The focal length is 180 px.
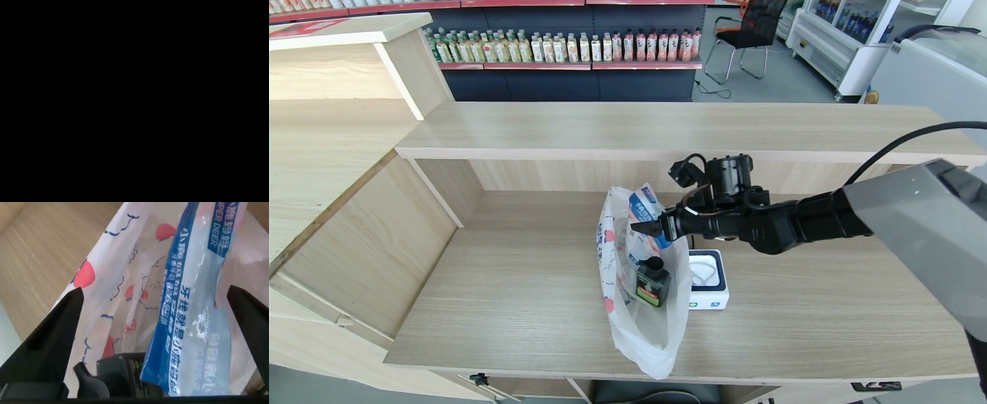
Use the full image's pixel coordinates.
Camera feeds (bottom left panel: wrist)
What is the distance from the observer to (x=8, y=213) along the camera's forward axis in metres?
0.46

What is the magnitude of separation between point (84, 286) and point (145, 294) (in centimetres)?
11.5

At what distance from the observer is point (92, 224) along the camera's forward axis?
0.37 meters

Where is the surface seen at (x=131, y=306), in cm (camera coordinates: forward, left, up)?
(27.3, 0.5, -0.5)

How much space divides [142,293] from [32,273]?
25.7cm

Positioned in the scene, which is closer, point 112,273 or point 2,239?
point 112,273

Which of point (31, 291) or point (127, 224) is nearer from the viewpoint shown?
point (127, 224)

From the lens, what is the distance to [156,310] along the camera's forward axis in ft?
0.89

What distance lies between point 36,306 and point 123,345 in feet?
0.65

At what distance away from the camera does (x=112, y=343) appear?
0.27m

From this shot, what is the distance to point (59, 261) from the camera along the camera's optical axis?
1.209 ft

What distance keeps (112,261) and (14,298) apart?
0.30m

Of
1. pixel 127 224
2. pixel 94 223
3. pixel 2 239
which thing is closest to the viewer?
pixel 127 224

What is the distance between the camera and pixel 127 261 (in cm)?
21.4

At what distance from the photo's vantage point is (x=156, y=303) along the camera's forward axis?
0.27 meters

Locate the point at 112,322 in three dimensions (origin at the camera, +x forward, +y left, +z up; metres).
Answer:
(0.264, 0.031, -0.028)

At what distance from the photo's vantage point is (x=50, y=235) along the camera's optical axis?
0.40 metres
